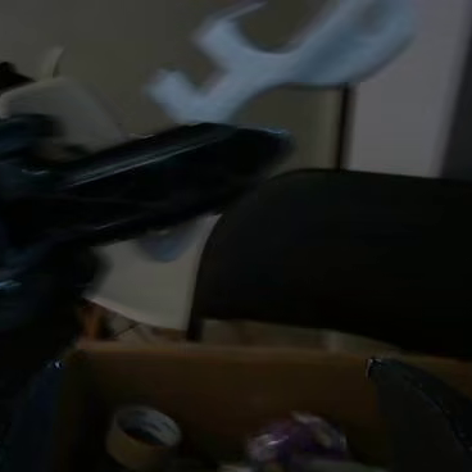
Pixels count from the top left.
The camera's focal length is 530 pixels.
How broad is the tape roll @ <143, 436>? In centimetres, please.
6.2 centimetres
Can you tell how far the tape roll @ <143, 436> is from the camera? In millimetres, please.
488 millimetres
